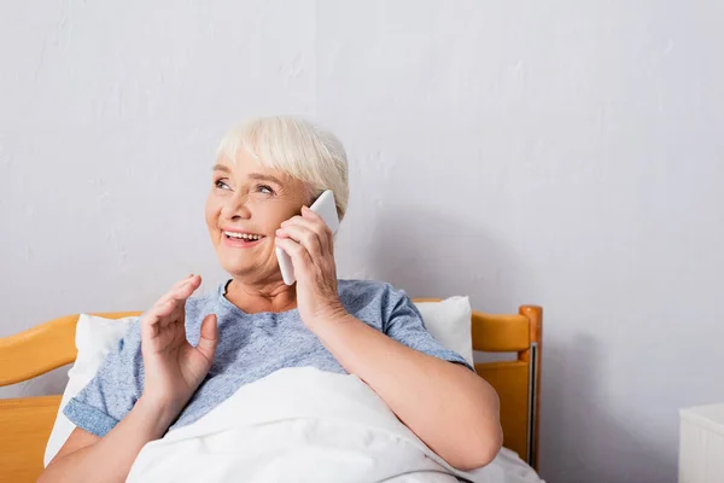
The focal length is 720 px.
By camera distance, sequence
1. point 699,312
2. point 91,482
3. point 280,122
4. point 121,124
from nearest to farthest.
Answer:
point 91,482 < point 280,122 < point 121,124 < point 699,312

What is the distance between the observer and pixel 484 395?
3.61ft

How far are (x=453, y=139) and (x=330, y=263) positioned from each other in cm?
67

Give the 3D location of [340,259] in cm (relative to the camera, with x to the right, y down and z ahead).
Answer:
(-5, 4, 175)

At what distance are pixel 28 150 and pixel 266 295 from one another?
603mm

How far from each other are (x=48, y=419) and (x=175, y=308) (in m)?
0.48

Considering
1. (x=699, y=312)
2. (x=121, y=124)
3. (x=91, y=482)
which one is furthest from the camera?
(x=699, y=312)

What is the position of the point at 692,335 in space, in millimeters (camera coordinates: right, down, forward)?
(846, 240, 1845)

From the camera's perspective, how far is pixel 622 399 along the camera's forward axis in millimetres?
1836

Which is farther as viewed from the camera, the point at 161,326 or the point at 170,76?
the point at 170,76

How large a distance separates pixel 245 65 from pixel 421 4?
443 mm

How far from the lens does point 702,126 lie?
1800 millimetres

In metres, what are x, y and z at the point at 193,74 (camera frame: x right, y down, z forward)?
(-0.37, -0.37, 1.58)

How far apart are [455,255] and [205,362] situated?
79 cm

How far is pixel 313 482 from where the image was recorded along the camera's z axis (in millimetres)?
932

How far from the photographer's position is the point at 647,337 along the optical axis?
1830 mm

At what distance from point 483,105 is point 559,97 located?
188 mm

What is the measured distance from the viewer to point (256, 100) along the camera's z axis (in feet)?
5.38

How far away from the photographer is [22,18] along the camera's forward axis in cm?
146

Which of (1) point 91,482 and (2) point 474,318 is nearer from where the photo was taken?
(1) point 91,482

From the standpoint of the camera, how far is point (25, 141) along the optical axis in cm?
147

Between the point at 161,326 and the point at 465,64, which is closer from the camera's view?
the point at 161,326

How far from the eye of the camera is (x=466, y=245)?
1.77 metres
